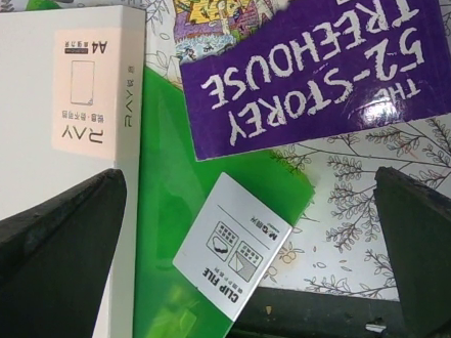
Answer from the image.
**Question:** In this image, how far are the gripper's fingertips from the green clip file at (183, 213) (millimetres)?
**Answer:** About 139 mm

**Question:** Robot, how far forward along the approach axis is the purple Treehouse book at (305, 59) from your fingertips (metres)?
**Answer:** About 0.081 m

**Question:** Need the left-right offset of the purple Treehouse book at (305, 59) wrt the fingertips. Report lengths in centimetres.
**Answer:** Right by 2.7 cm

